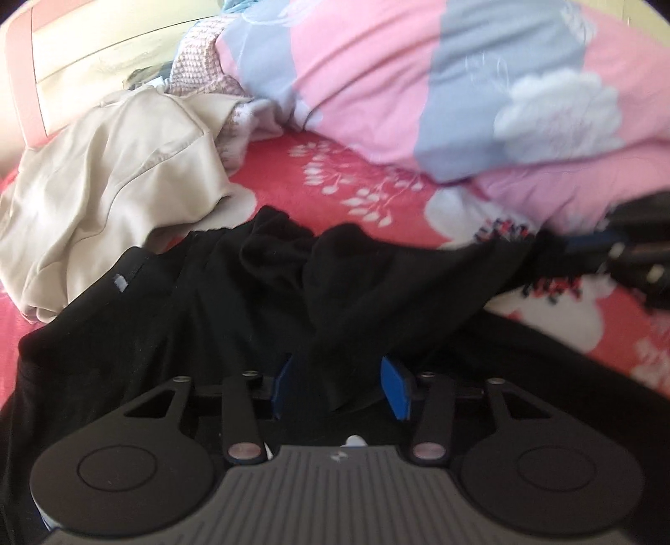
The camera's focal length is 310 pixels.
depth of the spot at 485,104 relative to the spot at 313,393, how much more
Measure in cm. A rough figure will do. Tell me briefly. The gap is 4 cm.
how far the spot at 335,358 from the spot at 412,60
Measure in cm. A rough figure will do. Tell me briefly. That's roughly 24 cm.
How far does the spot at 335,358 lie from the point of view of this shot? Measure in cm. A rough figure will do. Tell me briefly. Around 16 cm.
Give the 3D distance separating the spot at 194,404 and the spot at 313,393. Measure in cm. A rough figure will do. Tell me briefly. It comes to 9 cm.
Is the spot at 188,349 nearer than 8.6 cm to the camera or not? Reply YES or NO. NO
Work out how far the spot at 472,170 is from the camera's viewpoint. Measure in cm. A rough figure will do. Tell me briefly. About 27 cm from the camera.
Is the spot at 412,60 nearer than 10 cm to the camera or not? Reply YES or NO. NO
